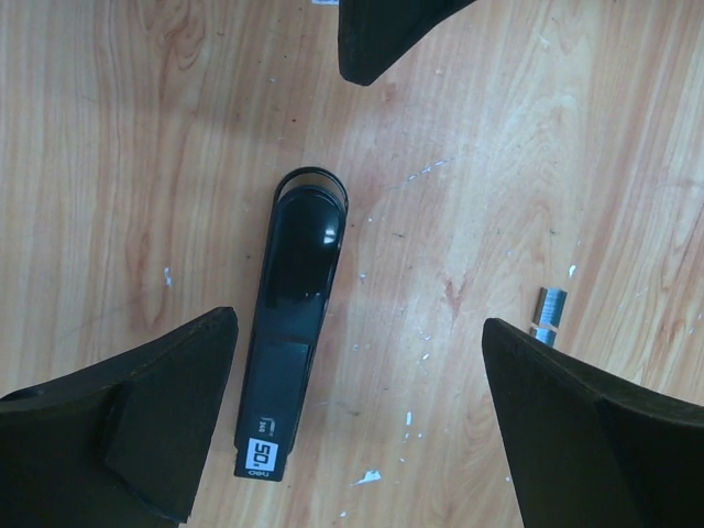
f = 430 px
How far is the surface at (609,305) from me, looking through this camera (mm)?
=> The surface at (609,305) sits about 251 millimetres away.
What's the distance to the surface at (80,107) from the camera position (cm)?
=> I'd estimate 19.5 centimetres.
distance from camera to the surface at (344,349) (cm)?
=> Depth: 23.4 centimetres.
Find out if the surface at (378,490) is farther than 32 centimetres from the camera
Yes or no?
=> no
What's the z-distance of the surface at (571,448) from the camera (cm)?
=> Maybe 8.5 centimetres.
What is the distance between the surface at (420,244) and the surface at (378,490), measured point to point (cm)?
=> Estimated: 14.7 centimetres.
